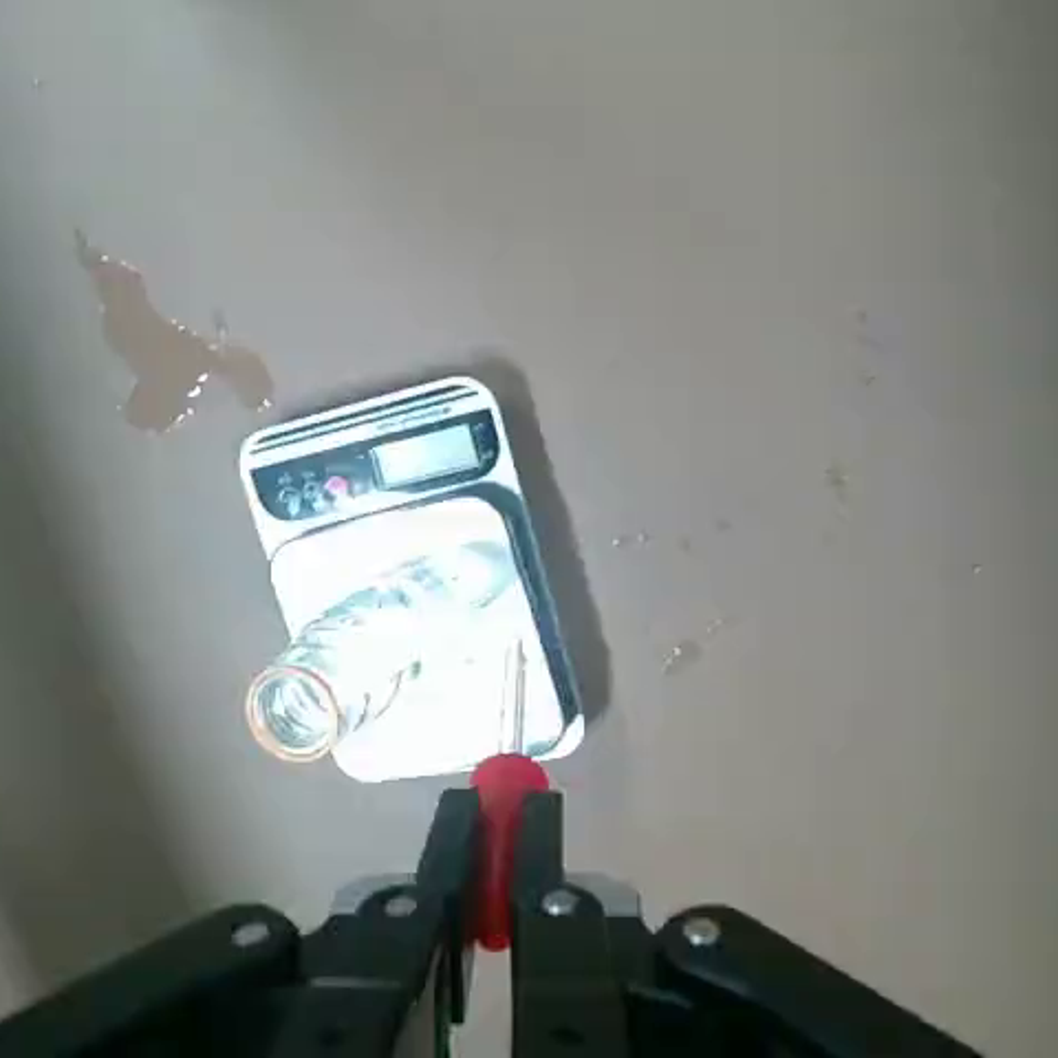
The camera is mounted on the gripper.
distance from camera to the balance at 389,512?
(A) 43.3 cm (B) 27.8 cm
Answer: A
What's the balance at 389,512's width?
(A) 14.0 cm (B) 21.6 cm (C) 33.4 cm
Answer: A
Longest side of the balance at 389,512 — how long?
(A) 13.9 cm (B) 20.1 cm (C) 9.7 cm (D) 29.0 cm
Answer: B
